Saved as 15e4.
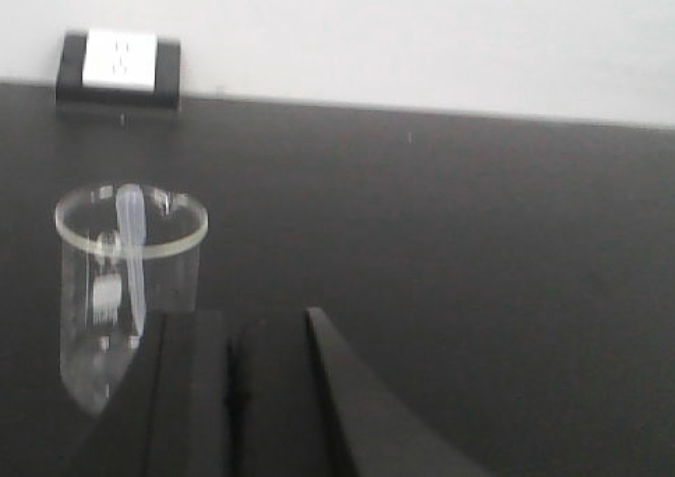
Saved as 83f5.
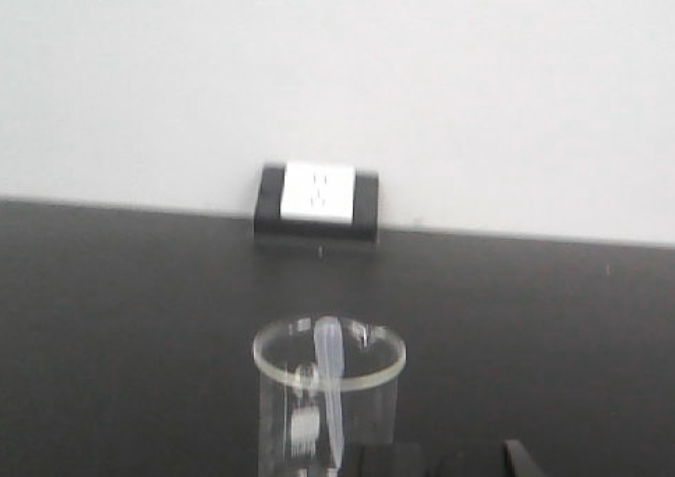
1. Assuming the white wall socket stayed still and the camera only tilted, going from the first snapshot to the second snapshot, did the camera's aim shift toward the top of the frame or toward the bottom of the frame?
toward the top of the frame
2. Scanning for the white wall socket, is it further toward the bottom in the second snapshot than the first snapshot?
yes
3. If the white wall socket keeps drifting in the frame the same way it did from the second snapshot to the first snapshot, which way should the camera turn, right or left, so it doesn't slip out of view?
left
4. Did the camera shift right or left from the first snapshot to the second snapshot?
left
